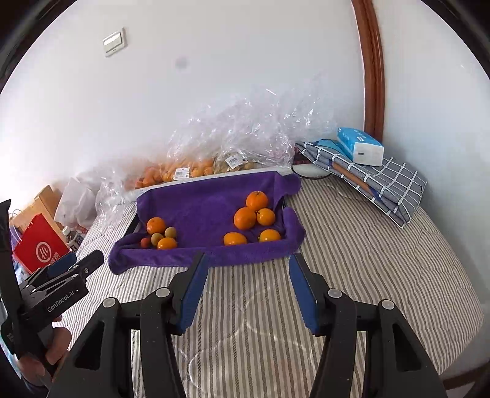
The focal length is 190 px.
What's the grasp width for the orange at pixel [244, 220]? Tell me briefly. 1.5 in or so.
camera to the blue tissue pack at pixel [361, 148] distance pls
Tell me briefly. About 14.8 in from the camera.
For the orange at pixel [244, 220] and the striped bedspread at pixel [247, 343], which is farther from the camera? Tell me briefly. The orange, it's more distant.
